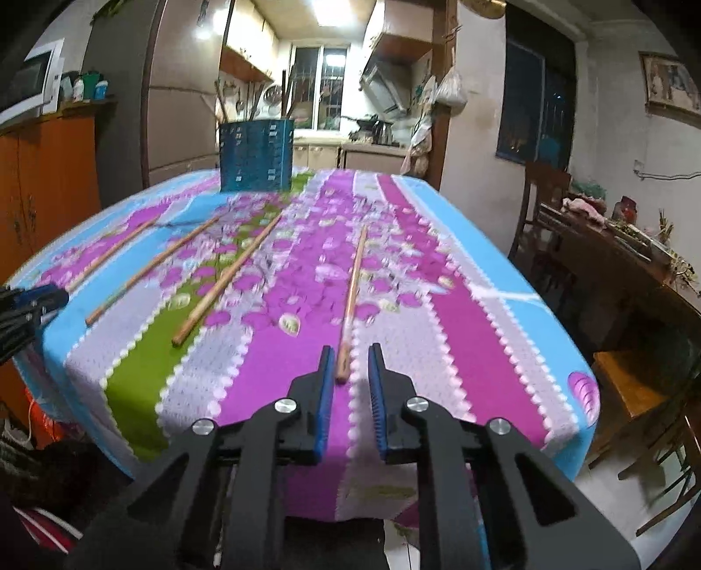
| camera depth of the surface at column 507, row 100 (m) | 1.22 |
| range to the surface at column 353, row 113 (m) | 3.09 |
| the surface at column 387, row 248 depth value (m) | 0.28 |
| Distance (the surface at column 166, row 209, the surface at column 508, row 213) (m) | 1.96 |
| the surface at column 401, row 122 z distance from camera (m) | 2.21 |
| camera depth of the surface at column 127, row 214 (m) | 0.37 |
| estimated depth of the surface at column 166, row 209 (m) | 0.37 |
